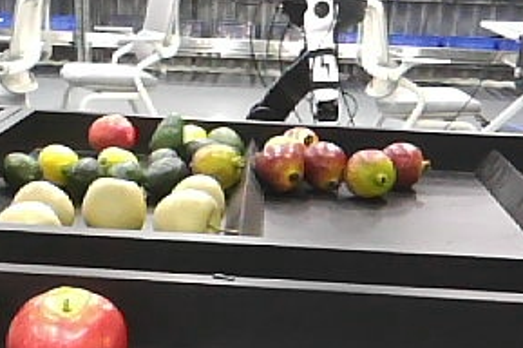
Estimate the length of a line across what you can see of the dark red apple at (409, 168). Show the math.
Real size ≈ 7.3 cm
Edges: (402, 142), (414, 185)
Apparent size = √((414 - 402)² + (185 - 142)²) = 45 px
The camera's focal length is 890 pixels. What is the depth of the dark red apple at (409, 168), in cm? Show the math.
Depth = focal length · real size / apparent size = 890 · 7.3 / 45 = 144.4 cm
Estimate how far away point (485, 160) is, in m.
1.580
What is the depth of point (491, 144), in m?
1.583
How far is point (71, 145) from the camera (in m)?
1.626
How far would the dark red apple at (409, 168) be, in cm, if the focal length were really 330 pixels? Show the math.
Depth = focal length · real size / apparent size = 330 · 7.3 / 45 = 53.5 cm
